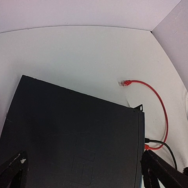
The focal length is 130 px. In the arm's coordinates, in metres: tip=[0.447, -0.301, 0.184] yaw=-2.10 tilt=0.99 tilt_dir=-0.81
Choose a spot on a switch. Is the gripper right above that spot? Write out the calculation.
Switch: at (73, 133)
Spot straight below the gripper: (54, 158)
Error right in the image ≈ 0.032 m
Error up in the image ≈ 0.045 m
Image right, in the arm's axes = (cos(yaw), sin(yaw)) = (cos(-2.10), sin(-2.10)) = (-0.505, -0.863)
Image up, in the arm's axes = (-sin(yaw), cos(yaw)) = (0.863, -0.505)
Move = error right · image right + error up · image up = 0.032 · (-0.505, -0.863) + 0.045 · (0.863, -0.505) = (0.023, -0.050) m
New position = tip + move = (0.447, -0.301) + (0.023, -0.050) = (0.470, -0.351) m
Length of the move = √(0.023² + (-0.050)²) = 0.055 m
Lined up (within 0.02 m)? 0.055 ≥ 0.02, so no
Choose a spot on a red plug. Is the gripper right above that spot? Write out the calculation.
Red plug: at (125, 83)
Spot straight below the gripper: (54, 158)
Error right in the image ≈ 0.187 m
Error up in the image ≈ 0.202 m
Image right, in the arm's axes = (cos(yaw), sin(yaw)) = (cos(-2.10), sin(-2.10)) = (-0.505, -0.863)
Image up, in the arm's axes = (-sin(yaw), cos(yaw)) = (0.863, -0.505)
Move = error right · image right + error up · image up = 0.187 · (-0.505, -0.863) + 0.202 · (0.863, -0.505) = (0.080, -0.263) m
New position = tip + move = (0.447, -0.301) + (0.080, -0.263) = (0.527, -0.564) m
Length of the move = √(0.080² + (-0.263)²) = 0.275 m
Lined up (within 0.02 m)? 0.275 ≥ 0.02, so no
